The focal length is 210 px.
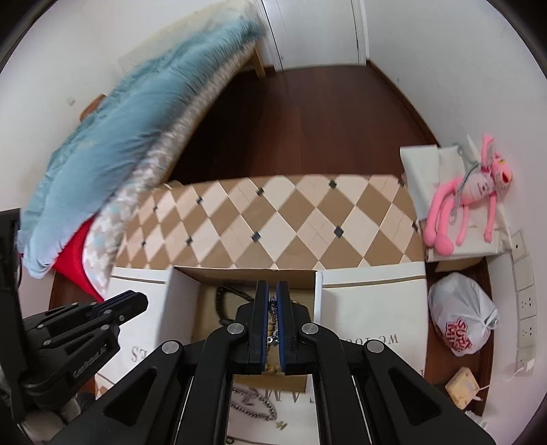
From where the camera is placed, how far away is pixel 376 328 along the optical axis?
215mm

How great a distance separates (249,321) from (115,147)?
0.573 meters

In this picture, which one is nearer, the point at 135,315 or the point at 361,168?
the point at 135,315

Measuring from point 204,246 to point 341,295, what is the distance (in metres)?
0.220

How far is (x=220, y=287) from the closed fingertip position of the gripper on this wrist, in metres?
0.162

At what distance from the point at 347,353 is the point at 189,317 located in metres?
0.255

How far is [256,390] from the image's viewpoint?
0.696 ft

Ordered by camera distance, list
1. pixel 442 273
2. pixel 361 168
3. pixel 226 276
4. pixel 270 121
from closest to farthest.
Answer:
pixel 226 276 → pixel 442 273 → pixel 361 168 → pixel 270 121

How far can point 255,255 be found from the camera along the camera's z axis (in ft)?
0.989

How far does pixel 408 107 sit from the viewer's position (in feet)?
3.238

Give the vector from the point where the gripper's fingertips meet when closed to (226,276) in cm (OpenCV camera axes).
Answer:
(-5.5, 1.5, 11.3)

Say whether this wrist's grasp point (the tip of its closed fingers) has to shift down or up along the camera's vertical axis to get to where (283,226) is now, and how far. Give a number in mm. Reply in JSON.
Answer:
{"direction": "up", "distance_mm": 46}

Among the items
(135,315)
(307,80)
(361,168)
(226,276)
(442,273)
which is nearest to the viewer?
(135,315)

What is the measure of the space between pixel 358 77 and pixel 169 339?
2.066 m

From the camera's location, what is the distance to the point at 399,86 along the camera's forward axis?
100.7cm

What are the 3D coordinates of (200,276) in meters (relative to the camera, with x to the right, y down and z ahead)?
(-0.092, 0.056, 0.260)

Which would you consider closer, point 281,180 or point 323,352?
point 323,352

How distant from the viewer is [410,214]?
269 mm

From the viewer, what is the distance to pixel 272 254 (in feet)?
0.970

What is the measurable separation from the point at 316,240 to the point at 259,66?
2.075 meters

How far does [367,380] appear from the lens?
0.053 m

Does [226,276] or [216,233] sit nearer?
[226,276]

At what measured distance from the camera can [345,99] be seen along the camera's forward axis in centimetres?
119.5

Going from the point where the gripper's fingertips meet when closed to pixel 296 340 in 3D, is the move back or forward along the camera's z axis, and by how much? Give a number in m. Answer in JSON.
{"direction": "back", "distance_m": 0.057}

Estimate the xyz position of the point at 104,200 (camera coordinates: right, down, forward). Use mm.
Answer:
(-442, -85, 422)

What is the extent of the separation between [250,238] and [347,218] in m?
0.147

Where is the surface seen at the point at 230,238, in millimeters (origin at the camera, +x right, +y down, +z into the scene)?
(-64, 8, 325)
